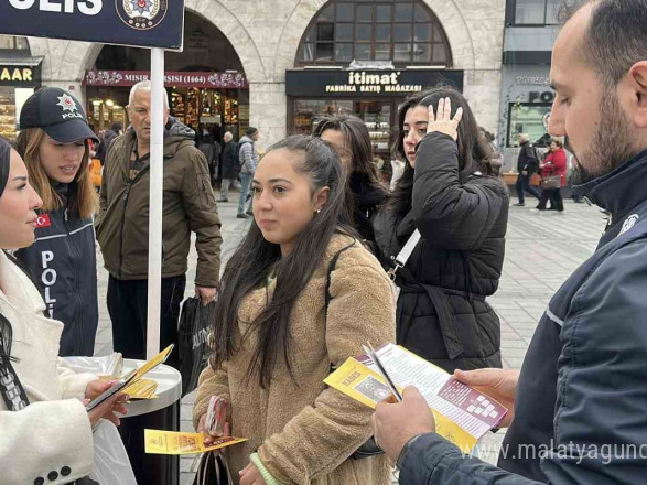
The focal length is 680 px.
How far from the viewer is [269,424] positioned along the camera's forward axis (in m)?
2.18

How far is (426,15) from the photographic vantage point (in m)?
20.1

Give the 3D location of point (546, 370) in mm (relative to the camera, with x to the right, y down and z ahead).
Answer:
(407, 236, 1295)

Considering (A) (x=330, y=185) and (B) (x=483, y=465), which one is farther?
(A) (x=330, y=185)

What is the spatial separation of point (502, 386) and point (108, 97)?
2242 cm

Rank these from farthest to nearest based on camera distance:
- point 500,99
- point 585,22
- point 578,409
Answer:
point 500,99, point 585,22, point 578,409

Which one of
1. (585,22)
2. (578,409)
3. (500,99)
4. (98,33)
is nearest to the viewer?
(578,409)

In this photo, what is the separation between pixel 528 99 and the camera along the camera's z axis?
19.9 meters

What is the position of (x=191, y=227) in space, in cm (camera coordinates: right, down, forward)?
(-84, -9, 431)

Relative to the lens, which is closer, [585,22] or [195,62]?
[585,22]

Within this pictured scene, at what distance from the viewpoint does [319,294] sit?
2.16 metres

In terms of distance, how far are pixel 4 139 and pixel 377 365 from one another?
121 cm

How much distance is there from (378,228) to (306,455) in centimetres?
153

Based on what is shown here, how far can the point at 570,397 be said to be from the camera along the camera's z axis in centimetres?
111

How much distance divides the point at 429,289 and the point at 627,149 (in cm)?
174

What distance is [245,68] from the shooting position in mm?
19709

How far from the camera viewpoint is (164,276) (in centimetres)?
416

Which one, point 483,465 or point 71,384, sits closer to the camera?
point 483,465

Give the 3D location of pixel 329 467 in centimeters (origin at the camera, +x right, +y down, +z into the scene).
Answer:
(2, 69, 209)

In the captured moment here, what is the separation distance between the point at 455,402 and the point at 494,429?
0.48 feet

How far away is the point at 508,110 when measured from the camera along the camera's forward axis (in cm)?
2005

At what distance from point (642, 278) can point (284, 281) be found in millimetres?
1281

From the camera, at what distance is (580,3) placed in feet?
4.55
